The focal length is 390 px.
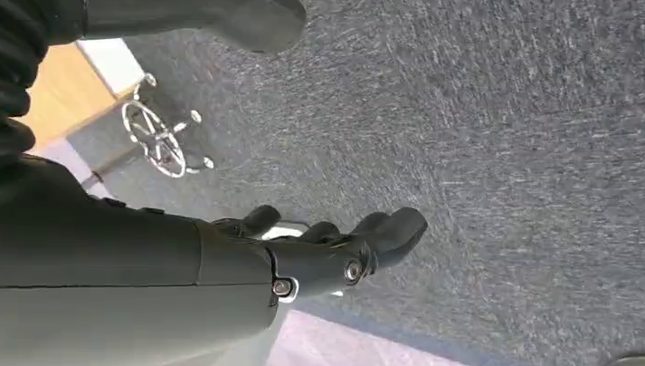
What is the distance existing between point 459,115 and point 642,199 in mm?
296

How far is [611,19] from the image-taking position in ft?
1.574

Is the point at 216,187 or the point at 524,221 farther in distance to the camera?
the point at 216,187

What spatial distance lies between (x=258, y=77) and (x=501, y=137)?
532 mm

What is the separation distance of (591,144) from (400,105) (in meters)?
0.307

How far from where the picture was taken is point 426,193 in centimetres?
83.0

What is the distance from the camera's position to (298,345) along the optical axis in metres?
1.889

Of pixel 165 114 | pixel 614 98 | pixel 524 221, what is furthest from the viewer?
pixel 165 114

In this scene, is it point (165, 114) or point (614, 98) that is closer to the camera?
point (614, 98)

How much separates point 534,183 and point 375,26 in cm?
38.1

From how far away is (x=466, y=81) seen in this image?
0.631m

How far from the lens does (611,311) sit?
74.9cm

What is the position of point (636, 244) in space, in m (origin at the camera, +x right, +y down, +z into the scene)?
(0.509, 0.099, 0.639)

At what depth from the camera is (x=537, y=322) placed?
0.881 metres

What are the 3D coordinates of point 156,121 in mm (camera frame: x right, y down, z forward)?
(-535, -198, 1251)

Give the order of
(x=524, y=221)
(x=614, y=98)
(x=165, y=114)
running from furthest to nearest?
(x=165, y=114)
(x=524, y=221)
(x=614, y=98)

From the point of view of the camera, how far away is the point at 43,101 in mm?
1065

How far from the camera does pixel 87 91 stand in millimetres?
1143

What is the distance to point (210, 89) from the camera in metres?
1.022

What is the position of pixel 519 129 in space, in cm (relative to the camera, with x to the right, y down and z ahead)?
(31.6, -8.7, 63.1)

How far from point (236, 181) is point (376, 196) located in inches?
20.30

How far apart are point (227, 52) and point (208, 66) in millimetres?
95
